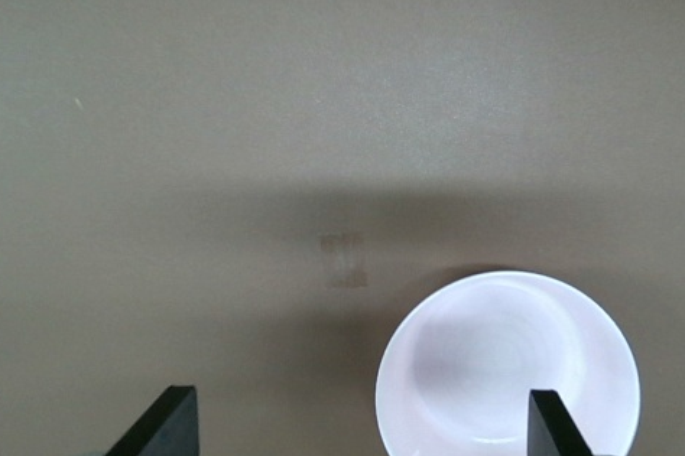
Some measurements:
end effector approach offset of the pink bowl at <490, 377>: 12.8 cm
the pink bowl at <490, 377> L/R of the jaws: right
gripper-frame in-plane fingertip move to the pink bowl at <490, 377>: right: 5.8 cm; down: 5.0 cm
